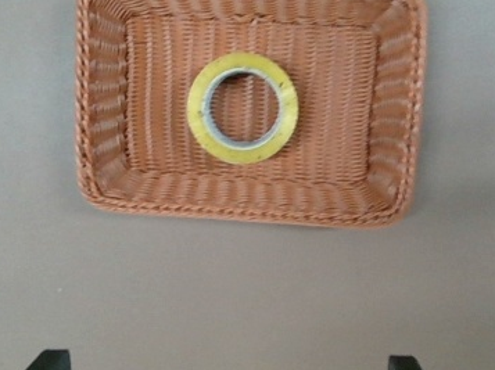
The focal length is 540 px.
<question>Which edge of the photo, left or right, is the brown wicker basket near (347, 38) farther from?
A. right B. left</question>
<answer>B</answer>
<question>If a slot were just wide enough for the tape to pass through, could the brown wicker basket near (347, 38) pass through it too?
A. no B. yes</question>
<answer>A</answer>
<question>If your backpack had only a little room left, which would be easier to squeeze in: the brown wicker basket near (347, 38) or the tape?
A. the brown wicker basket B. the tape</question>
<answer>B</answer>
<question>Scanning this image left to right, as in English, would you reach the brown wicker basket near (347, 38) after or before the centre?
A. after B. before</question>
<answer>A</answer>
